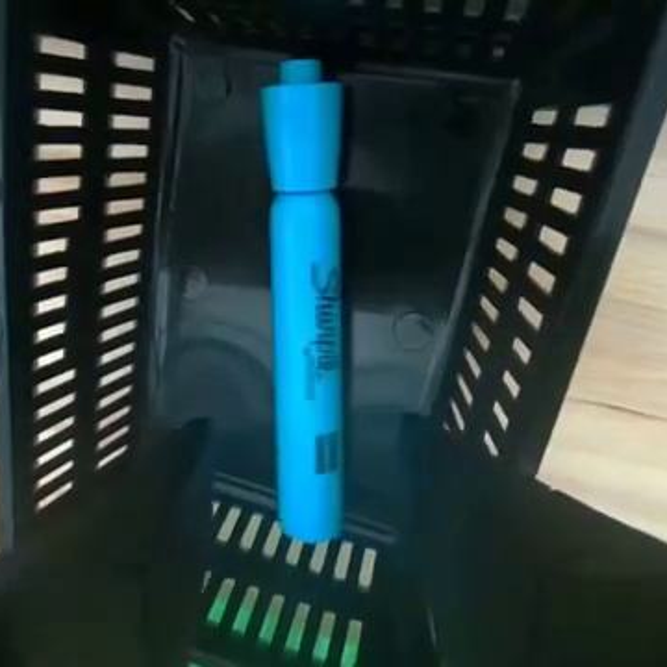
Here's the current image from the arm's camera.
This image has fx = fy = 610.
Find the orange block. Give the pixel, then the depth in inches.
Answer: no orange block in this image
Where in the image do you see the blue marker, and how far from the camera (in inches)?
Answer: column 306, row 299, 5.8 inches
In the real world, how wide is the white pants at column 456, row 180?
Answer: not visible
